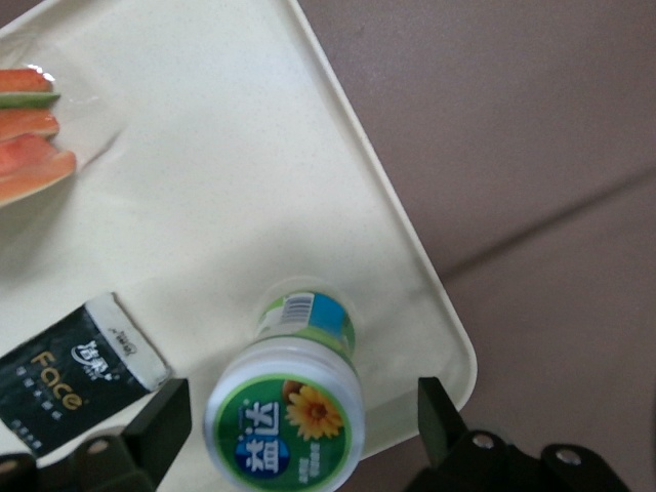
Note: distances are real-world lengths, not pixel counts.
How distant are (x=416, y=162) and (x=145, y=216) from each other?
0.139 m

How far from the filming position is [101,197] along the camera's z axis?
0.651 ft

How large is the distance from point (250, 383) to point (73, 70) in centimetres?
17.3

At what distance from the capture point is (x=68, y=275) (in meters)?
0.206

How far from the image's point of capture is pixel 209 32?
0.183 metres

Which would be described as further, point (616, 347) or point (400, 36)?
point (616, 347)

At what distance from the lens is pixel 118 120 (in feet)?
0.627

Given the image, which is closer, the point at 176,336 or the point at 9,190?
the point at 9,190

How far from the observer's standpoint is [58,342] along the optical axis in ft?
0.605

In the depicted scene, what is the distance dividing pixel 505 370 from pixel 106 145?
0.775ft

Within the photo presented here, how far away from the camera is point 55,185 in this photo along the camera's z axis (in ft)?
0.648

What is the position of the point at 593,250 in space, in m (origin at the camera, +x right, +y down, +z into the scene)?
(0.132, 0.002, 0.197)

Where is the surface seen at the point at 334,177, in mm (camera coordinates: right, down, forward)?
(1, -34, 193)

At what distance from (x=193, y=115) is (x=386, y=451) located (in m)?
0.206

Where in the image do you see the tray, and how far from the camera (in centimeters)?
(206, 205), 19.8 centimeters

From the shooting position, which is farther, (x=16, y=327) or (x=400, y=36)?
(x=16, y=327)

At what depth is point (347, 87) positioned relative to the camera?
18.7cm

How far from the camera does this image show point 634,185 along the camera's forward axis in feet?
0.627
